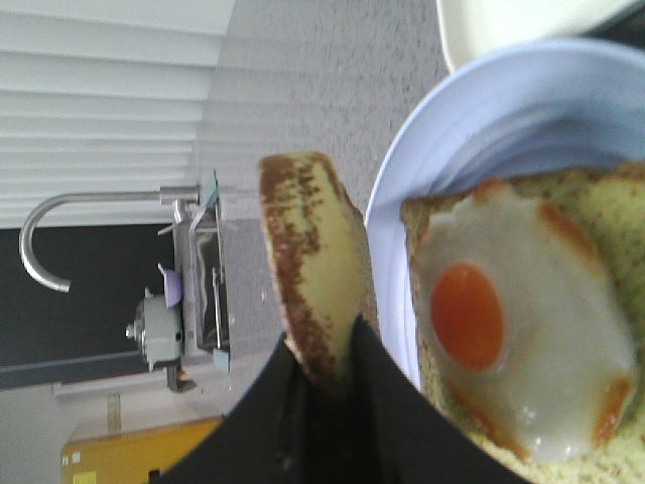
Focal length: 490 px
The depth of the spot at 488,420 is 178 millimeters.
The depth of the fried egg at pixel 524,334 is 155 millimeters.
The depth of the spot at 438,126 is 212 millimeters.
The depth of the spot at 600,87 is 146 millimeters.
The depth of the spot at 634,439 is 133 millimeters.
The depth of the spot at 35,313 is 1791 millimeters.
